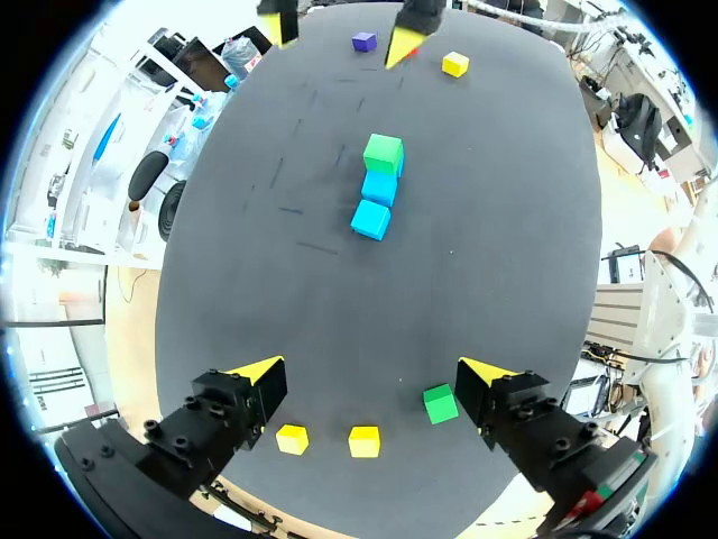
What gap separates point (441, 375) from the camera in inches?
9.38

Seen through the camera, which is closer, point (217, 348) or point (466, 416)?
point (466, 416)

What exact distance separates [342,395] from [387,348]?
0.082 m

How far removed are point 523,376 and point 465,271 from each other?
18.6cm

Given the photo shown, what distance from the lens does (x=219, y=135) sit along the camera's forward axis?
1.027ft

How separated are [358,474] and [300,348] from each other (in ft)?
0.670

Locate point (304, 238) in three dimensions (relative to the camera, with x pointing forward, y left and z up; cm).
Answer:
(27.1, 7.8, 4.3)

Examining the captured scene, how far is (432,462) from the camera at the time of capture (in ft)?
0.755

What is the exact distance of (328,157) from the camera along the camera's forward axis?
0.274 meters

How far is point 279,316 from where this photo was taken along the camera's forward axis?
0.889 feet

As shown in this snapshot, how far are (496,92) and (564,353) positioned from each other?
1.265ft

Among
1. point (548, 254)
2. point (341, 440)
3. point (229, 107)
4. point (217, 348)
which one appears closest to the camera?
point (548, 254)

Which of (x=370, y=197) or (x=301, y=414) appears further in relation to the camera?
(x=301, y=414)

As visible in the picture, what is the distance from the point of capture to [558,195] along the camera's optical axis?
0.738 ft

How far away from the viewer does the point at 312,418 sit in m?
0.258

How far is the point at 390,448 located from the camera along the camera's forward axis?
0.240 meters

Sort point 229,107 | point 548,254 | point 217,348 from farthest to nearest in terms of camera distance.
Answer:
point 229,107 → point 217,348 → point 548,254

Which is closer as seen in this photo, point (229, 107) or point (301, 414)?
point (301, 414)

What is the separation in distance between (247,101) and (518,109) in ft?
1.532

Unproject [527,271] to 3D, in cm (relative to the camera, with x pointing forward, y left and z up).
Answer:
(22.9, -18.2, 0.4)

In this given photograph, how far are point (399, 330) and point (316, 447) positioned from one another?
0.205 m

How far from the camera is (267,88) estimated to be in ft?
1.003

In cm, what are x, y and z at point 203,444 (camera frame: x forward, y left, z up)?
(3.8, 4.3, -4.4)
